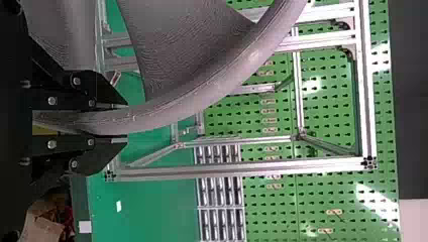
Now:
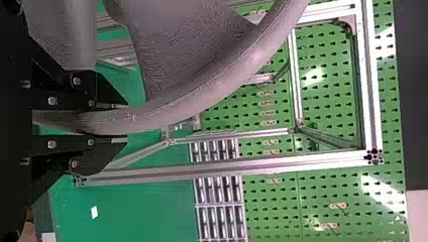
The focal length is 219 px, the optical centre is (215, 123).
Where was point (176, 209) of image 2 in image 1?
[181, 209]
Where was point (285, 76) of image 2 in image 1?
[287, 86]
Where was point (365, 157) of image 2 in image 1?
[362, 163]
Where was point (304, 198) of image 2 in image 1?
[302, 203]
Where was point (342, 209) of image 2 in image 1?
[338, 215]
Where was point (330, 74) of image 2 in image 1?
[329, 86]
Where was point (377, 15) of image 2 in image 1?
[374, 33]
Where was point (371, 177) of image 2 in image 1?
[366, 186]
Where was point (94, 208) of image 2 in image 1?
[118, 202]
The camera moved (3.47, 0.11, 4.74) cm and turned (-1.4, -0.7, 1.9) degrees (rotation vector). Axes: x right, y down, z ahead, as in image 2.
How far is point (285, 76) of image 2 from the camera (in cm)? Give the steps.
Same point in image 1: (287, 86)
Lens distortion: small
Corrected for the turn = (287, 86) rotated by (1.4, 0.7, -1.9) degrees = (289, 78)
Parallax in x = 289 - 285 = 4 px, too small to triangulate
Depth by eye ≈ 107.9 cm
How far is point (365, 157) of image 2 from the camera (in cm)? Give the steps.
Same point in image 1: (362, 163)
Lens distortion: small
Corrected for the turn = (362, 163) rotated by (1.4, 0.7, -1.9) degrees = (366, 153)
Parallax in y = 153 - 157 = -4 px, too small to triangulate
Depth by eye ≈ 27.4 cm
